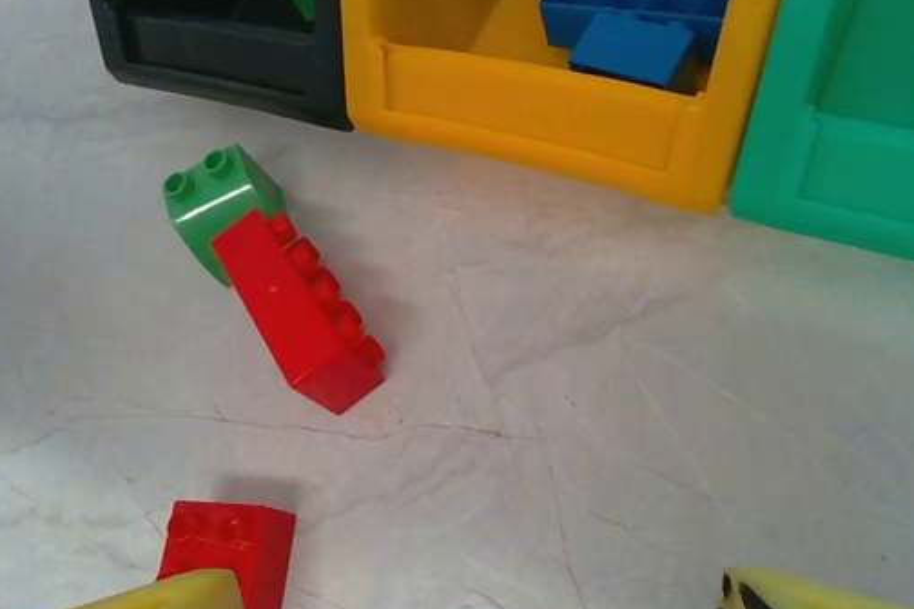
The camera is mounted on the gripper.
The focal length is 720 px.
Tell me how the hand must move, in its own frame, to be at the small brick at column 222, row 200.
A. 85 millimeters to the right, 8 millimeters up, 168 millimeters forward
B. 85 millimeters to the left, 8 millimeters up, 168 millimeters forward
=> B.
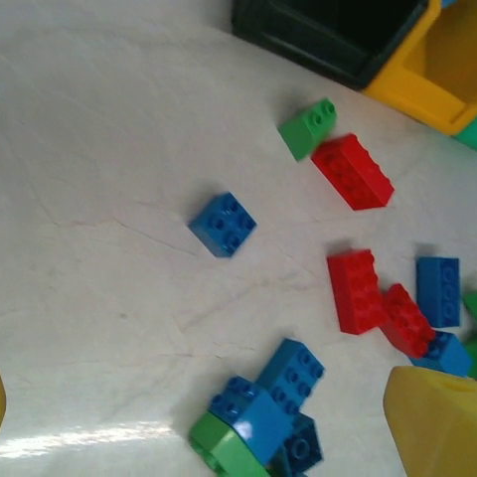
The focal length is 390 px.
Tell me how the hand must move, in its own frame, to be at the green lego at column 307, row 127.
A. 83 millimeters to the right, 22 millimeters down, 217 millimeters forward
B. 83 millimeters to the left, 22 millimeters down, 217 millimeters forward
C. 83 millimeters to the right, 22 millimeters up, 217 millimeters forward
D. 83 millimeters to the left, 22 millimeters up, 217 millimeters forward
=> C.
